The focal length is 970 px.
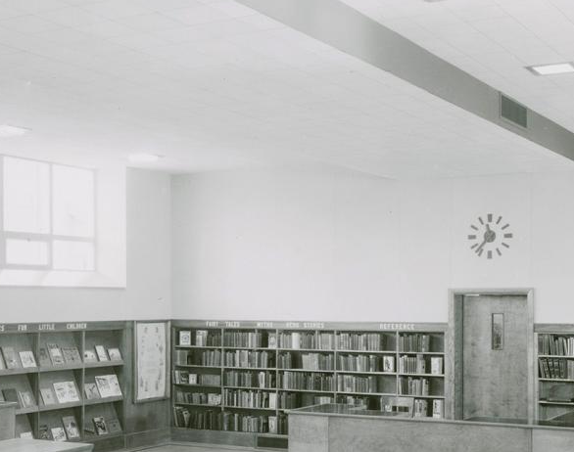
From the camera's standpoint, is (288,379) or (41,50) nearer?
(41,50)

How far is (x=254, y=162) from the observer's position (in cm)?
1192

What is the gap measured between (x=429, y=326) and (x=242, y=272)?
275 centimetres

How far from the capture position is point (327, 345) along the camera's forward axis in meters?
12.2

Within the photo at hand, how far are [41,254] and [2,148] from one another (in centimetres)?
178

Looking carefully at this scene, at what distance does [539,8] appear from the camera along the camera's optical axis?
6.09 meters

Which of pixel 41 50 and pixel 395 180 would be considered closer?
pixel 41 50

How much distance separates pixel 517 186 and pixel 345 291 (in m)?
2.53

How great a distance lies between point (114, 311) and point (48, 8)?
7.37 metres

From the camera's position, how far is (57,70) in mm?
6960

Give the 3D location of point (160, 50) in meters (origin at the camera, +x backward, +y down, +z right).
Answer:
(-6.31, -1.11, -0.81)

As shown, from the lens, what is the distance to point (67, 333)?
11.9 metres

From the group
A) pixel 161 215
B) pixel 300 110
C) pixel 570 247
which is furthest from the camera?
pixel 161 215

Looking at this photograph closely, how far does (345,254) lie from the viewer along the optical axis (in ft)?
40.5

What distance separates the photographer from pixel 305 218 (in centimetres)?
1266

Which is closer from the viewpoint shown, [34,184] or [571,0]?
[571,0]

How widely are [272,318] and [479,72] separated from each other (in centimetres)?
581

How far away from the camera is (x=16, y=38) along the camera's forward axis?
606 cm

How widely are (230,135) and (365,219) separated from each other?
3230mm

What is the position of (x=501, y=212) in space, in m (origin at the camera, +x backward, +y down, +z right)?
(-11.40, -0.14, 2.51)

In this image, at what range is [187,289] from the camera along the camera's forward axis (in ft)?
43.9

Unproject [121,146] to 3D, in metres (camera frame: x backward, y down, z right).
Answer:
(-10.65, -0.85, -1.79)

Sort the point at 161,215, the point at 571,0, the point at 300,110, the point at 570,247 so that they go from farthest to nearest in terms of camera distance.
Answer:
the point at 161,215 > the point at 570,247 > the point at 300,110 > the point at 571,0
